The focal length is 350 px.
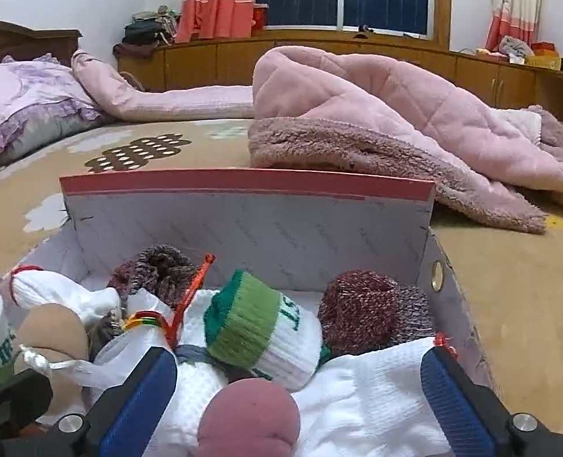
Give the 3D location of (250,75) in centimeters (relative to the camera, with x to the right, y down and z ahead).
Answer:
(-20.8, -98.9, 212.0)

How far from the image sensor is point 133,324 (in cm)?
15.6

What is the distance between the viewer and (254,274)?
0.252m

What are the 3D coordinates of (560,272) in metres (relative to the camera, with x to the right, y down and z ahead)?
(0.263, 0.036, 0.255)

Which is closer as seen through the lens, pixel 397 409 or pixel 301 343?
pixel 397 409

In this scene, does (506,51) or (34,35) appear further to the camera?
(506,51)

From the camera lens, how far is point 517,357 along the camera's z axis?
0.173m

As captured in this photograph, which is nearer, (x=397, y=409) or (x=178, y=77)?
(x=397, y=409)

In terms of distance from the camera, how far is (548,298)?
22.3cm

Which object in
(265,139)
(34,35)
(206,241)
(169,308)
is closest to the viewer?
(169,308)

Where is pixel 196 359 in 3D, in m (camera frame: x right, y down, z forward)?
(-0.041, 0.062, 0.158)

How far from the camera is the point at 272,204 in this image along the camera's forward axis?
0.732 ft

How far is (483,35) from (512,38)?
26.9cm

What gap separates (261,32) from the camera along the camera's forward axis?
2332mm

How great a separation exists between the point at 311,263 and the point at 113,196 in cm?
15.3

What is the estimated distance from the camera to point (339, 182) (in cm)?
20.7

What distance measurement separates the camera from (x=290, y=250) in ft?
0.780

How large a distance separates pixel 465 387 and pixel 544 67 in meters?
2.191

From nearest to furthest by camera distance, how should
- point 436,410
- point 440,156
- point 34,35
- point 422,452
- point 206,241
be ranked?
point 436,410 < point 422,452 < point 206,241 < point 440,156 < point 34,35

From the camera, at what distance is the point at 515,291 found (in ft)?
0.773

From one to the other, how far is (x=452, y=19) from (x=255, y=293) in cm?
275.0

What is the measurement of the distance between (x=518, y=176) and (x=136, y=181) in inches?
17.64

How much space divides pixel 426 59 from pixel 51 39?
222.2cm
